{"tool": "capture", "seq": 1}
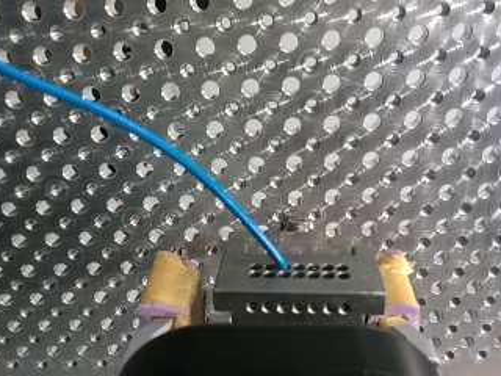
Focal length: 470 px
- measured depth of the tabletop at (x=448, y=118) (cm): 23.6
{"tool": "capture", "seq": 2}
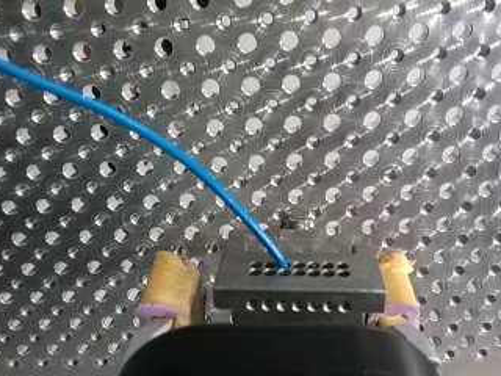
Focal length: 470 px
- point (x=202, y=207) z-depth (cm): 26.5
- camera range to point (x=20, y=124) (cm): 25.4
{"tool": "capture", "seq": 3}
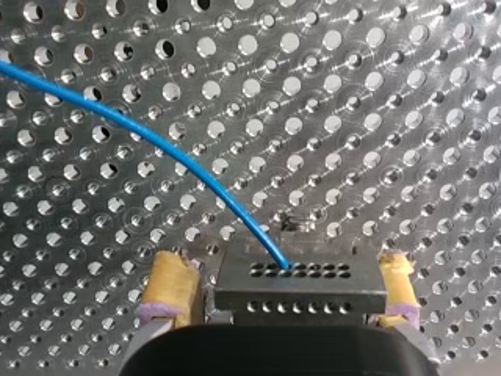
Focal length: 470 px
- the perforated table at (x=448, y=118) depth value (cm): 23.5
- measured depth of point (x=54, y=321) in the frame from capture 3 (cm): 30.2
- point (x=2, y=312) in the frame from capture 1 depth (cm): 30.1
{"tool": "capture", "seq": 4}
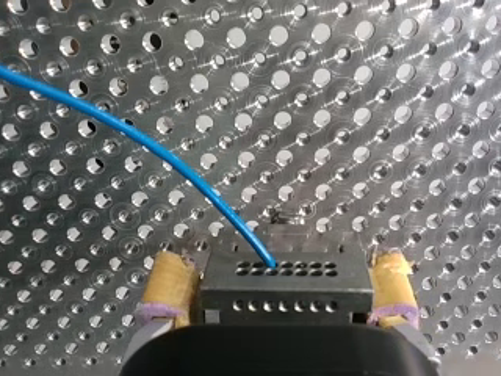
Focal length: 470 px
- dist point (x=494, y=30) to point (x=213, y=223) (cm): 17.2
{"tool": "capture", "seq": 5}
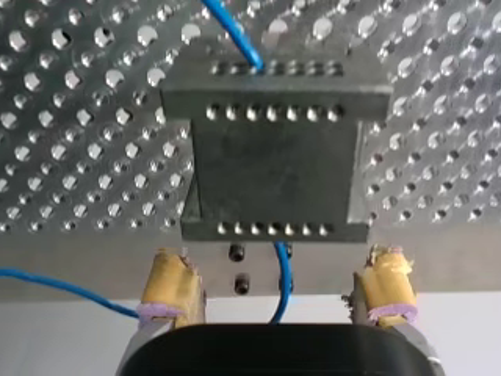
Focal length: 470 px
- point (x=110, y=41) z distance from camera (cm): 22.6
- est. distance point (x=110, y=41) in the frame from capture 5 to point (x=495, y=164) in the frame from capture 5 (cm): 20.9
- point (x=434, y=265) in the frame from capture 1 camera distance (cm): 26.6
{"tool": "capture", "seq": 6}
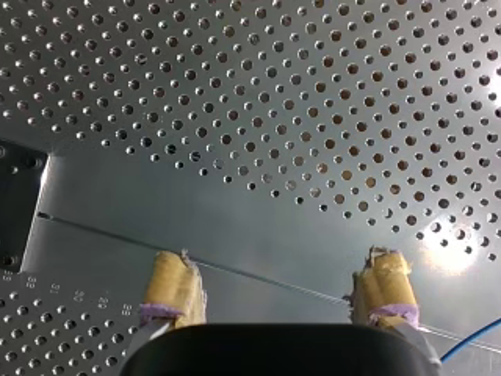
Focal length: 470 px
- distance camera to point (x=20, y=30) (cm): 38.3
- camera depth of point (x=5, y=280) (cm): 39.5
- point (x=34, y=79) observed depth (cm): 38.5
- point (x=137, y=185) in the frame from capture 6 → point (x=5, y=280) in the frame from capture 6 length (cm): 13.3
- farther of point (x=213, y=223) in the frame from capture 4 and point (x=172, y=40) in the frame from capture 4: point (x=213, y=223) in the frame from capture 4
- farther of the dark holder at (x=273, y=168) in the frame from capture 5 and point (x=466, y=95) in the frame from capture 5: point (x=466, y=95) in the frame from capture 5
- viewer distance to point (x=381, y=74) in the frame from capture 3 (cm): 23.0
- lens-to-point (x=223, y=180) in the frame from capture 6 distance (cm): 38.3
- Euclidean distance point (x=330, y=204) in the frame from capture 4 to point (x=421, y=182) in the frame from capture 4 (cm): 5.0
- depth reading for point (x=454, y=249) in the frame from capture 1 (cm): 26.2
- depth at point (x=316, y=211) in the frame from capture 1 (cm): 26.0
